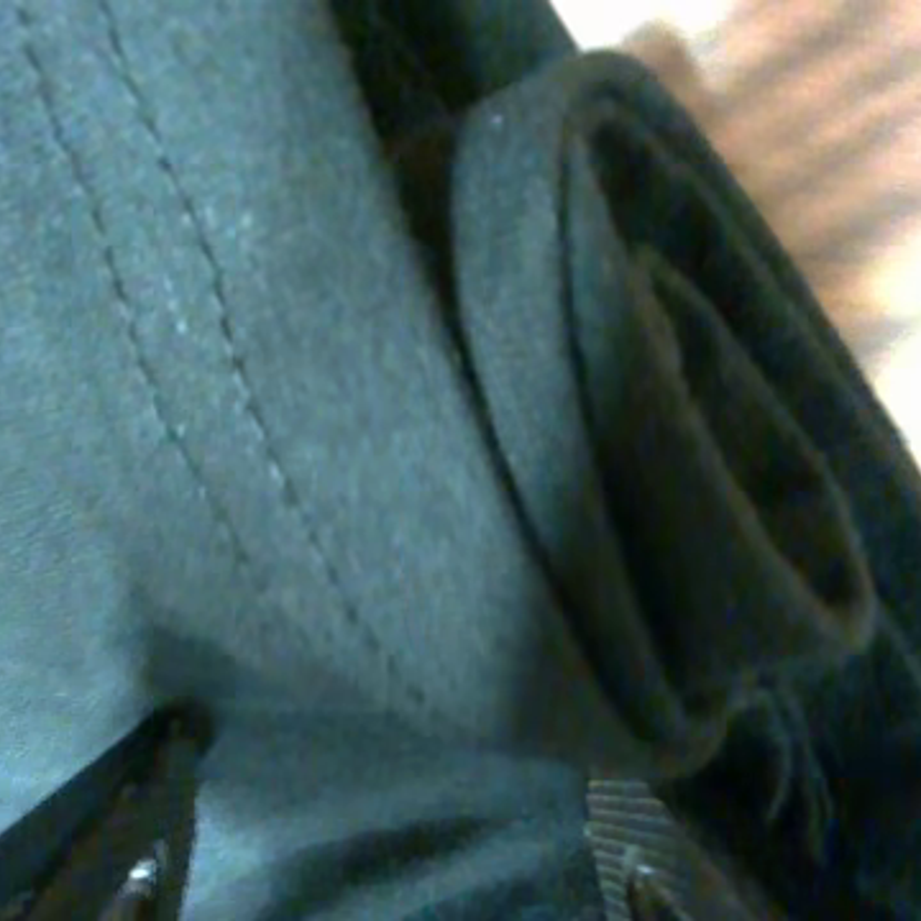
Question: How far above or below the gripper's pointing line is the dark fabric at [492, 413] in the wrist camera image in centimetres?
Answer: 4.5 up

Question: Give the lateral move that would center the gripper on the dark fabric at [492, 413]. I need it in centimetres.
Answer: 0.9 right

